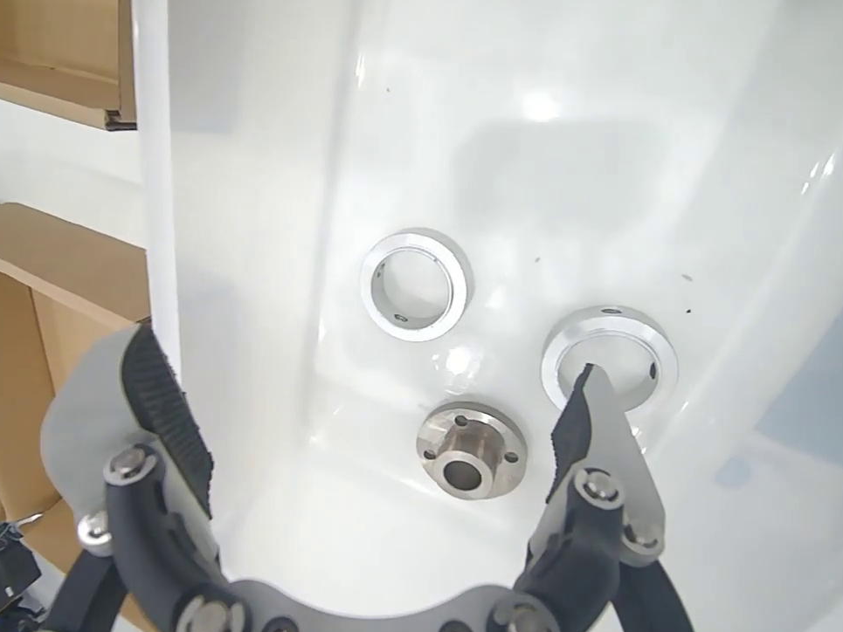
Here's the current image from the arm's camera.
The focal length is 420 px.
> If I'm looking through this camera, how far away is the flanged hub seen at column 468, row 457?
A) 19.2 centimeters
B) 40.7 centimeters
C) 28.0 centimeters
A
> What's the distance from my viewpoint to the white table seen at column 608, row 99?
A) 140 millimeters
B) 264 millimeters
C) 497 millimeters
A
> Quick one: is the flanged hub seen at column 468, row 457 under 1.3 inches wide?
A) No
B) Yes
A
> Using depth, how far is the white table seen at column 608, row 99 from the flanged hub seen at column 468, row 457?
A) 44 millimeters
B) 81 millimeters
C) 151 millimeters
C
